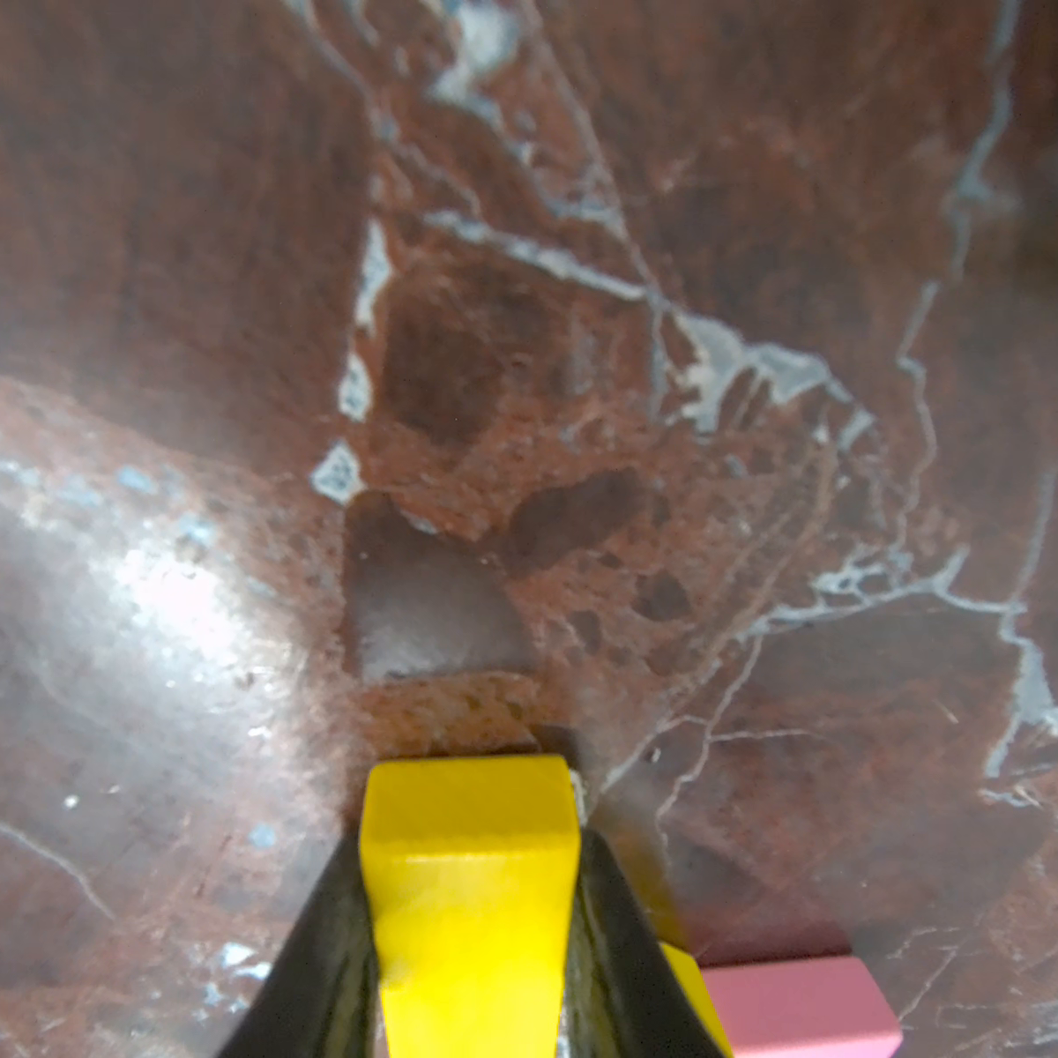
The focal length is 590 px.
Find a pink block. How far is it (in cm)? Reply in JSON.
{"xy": [808, 1008], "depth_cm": 12.1}
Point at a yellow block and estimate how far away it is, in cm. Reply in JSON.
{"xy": [468, 828], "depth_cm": 8.1}
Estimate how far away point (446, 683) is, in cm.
8.3
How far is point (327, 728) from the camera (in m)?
0.08
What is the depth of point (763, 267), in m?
0.06
